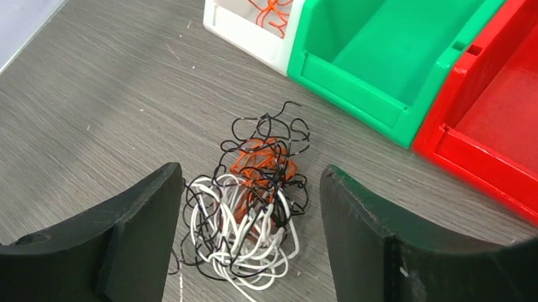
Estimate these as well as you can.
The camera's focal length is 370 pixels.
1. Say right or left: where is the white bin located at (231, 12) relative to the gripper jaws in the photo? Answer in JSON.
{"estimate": "left"}
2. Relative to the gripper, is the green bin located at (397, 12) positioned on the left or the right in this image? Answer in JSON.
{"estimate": "right"}
